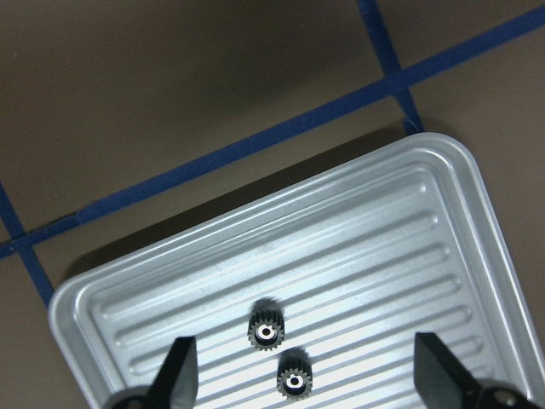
Q: depth from camera for the ribbed metal tray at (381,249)
(Unit: cm) Number only.
A: 23.2
Q: camera to the small black toothed bearing gear at (266,327) distance pls
(Unit: cm) Number only.
A: 23.6
Q: Which horizontal and vertical shift centers the end effector on the ribbed metal tray in cm? Number only. Use signs: + is right and up.
A: (+5.0, +2.3)
Q: Looking at the image, how far left or right of the fingertips is the small black toothed bearing gear at (266,327) in cm? Number only. Count right as positive.
A: -1.7
